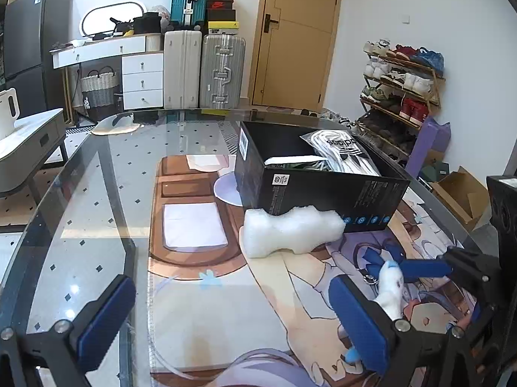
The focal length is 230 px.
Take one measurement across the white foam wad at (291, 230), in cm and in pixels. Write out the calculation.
True size ~ 3.9 cm
Edges: (290, 209), (293, 253)
Size in pixels = sqrt((293 - 290)**2 + (253 - 209)**2) = 44 px
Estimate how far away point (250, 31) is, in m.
1.817
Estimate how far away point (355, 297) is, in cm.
8.5
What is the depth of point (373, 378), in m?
0.111
